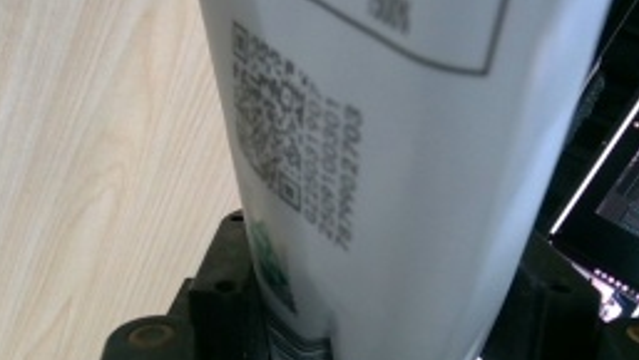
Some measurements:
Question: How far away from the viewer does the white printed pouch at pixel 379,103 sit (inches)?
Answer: 2.1 in

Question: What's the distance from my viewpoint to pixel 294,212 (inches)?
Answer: 2.7 in

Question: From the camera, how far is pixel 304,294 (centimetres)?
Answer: 7.6 cm

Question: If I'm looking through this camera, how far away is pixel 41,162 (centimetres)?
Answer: 22.3 cm

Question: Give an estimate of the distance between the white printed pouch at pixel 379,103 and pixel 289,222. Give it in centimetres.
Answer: 2.4 cm

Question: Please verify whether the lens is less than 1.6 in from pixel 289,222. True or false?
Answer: false

